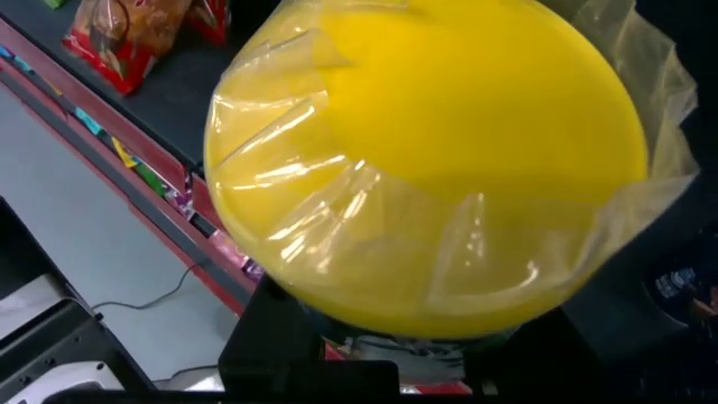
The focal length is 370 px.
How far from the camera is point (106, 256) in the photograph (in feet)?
4.319

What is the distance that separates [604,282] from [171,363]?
1.215 meters

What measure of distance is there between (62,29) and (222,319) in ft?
2.914

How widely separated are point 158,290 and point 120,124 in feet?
3.158

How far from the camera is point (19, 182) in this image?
4.813 ft

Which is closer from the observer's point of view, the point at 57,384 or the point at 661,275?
the point at 661,275

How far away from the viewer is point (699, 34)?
291 millimetres

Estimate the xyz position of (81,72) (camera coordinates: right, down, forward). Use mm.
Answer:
(-373, -179, 496)

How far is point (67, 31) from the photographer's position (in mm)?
555

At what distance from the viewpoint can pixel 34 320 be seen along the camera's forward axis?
0.444m

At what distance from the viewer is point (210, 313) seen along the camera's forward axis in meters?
1.198

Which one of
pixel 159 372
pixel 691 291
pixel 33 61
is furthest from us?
pixel 159 372

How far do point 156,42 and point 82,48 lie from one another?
115mm

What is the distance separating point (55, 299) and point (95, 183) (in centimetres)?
123.0

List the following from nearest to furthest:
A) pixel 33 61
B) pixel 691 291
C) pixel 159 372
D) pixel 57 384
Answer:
pixel 691 291, pixel 57 384, pixel 33 61, pixel 159 372

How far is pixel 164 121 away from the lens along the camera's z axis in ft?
1.445

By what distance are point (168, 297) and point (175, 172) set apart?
3.250 feet

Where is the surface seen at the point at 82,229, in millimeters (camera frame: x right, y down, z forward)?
(-1024, 90, 1370)

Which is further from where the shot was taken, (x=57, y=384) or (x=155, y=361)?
(x=155, y=361)

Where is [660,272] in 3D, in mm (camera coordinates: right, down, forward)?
(241, 54, 299)

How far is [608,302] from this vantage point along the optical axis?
30.6 cm

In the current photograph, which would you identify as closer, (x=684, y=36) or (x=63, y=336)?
(x=684, y=36)

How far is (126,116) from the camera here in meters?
0.450
